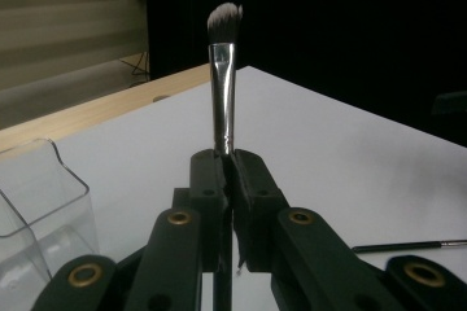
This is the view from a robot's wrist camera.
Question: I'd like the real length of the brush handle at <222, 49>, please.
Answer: 1.5 inches

